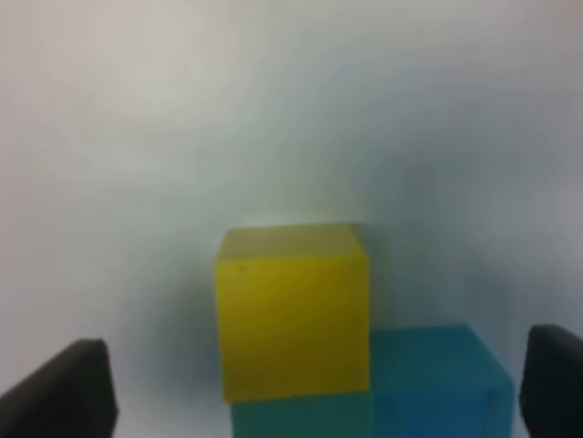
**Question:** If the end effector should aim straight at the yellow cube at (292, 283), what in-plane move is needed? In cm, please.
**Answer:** left by 0.2 centimeters / up by 0.4 centimeters

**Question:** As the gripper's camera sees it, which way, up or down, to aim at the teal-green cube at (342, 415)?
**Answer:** down

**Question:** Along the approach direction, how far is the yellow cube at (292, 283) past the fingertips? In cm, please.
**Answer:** approx. 2.6 centimeters

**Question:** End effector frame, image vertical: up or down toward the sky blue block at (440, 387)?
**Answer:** down

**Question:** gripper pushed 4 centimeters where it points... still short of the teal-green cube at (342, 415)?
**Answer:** no

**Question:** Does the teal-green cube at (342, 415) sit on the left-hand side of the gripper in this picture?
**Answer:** no

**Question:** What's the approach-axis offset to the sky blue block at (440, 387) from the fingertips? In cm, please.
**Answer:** approx. 2.6 centimeters

